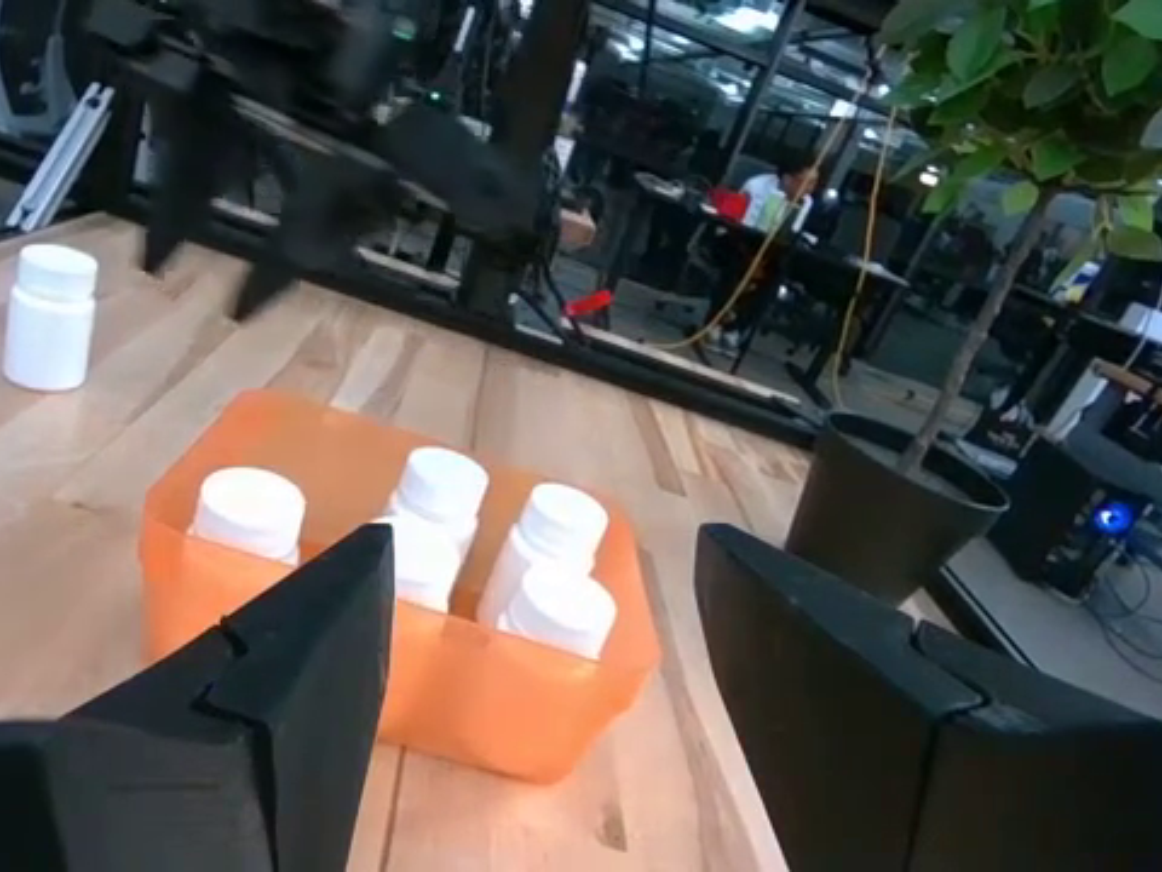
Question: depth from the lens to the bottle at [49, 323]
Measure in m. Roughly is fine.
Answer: Its depth is about 0.40 m.

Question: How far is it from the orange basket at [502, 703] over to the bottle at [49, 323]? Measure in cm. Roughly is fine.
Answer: The distance is about 30 cm.

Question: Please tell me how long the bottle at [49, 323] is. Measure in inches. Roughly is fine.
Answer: I make the bottle at [49, 323] about 3 in.

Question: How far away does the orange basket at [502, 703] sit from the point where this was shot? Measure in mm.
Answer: 277 mm.

